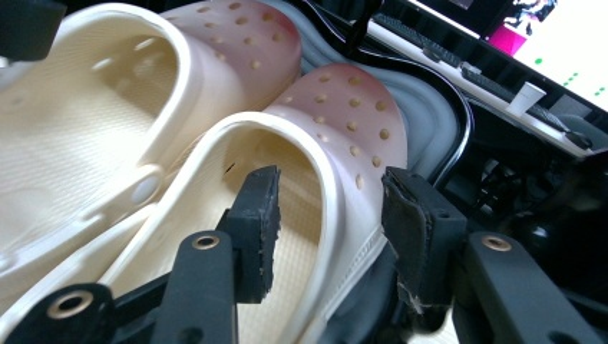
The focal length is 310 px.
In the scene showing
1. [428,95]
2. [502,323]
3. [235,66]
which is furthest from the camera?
[428,95]

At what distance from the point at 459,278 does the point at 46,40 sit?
0.154 meters

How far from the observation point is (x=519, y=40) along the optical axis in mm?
1292

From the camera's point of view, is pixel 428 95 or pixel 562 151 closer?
pixel 428 95

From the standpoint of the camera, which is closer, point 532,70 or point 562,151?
point 562,151

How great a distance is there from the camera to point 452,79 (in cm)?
116.9

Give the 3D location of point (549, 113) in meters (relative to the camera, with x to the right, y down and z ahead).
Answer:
(1.076, -0.252, 1.350)

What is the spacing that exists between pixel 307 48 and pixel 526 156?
1122mm

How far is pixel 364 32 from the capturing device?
292 millimetres

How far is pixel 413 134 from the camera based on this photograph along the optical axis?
282 millimetres

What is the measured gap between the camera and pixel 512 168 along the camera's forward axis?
1148 millimetres

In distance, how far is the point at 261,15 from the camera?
21.1 centimetres

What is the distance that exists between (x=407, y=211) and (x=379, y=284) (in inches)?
5.70

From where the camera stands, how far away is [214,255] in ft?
0.208

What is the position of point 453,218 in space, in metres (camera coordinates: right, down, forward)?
(0.034, 0.011, 0.070)

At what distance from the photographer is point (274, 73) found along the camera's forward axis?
19.8 centimetres

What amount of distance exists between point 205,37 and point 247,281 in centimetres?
15.9

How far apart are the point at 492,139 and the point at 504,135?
38 mm

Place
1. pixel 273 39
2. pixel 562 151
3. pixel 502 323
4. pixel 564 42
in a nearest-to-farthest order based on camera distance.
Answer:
pixel 502 323
pixel 273 39
pixel 562 151
pixel 564 42

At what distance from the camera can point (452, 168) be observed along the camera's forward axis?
0.857 ft

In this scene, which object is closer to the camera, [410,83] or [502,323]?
[502,323]

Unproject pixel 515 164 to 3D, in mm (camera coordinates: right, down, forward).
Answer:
(779, -27, 1137)

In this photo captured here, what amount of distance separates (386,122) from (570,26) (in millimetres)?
1489
